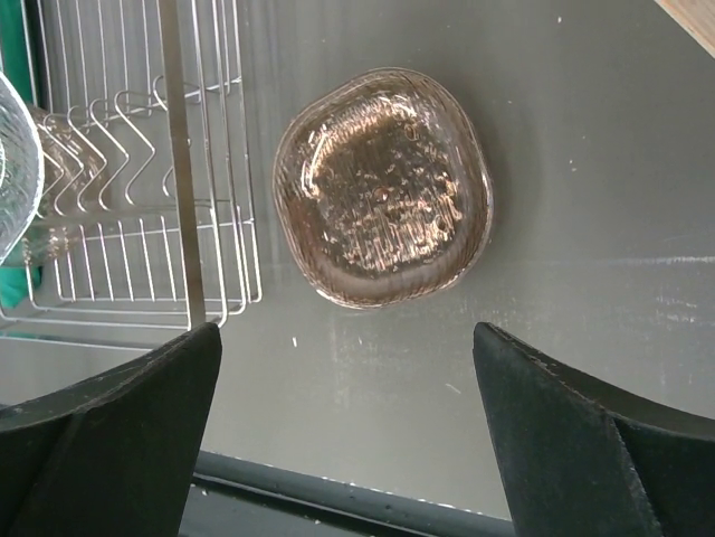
Find the true width of the brown plate at <383, 184>. Roughly is fine.
=> 14 cm
Which sits further from the lens, the dish rack or the brown plate at <383, 184>?
=> the dish rack
